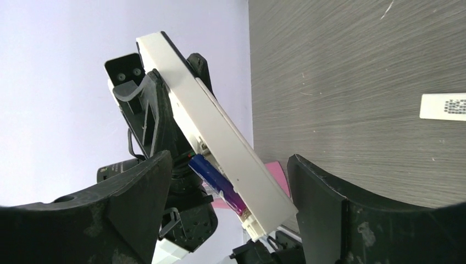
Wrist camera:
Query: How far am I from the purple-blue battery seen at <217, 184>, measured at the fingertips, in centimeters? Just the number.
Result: 2.0
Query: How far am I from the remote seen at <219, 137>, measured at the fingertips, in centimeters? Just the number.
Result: 2.3
